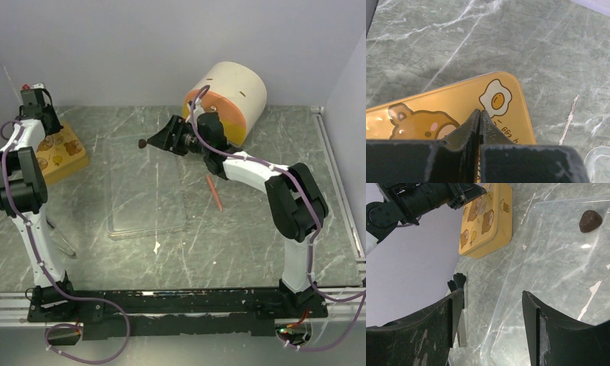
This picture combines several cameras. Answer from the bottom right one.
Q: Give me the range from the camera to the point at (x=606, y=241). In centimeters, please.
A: roughly 23.1 cm
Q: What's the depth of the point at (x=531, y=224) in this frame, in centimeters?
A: roughly 36.7 cm
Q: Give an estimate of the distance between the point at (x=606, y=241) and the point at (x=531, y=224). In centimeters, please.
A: roughly 16.9 cm
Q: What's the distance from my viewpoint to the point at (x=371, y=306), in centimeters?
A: roughly 61.8 cm
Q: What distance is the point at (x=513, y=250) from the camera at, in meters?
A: roughly 0.402 m
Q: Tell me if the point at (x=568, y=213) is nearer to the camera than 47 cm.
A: yep
